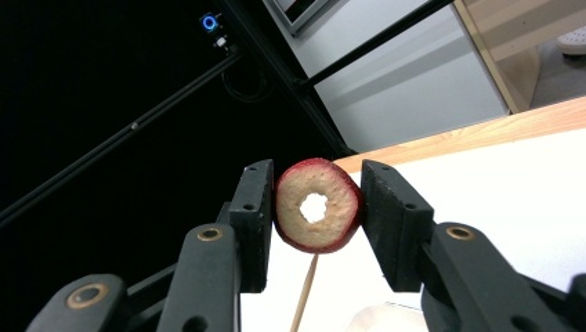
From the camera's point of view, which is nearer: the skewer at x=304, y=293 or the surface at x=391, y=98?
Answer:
Should be the skewer at x=304, y=293.
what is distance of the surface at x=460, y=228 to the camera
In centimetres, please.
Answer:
Maybe 6.8 cm.
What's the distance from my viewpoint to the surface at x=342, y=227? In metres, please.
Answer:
That's 0.077 m.
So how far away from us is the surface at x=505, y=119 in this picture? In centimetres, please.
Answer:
41.2 cm, roughly.
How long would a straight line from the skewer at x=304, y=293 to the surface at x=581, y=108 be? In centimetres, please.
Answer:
roughly 37.8 cm
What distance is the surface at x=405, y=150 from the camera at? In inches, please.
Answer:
Roughly 20.5 in from the viewpoint.
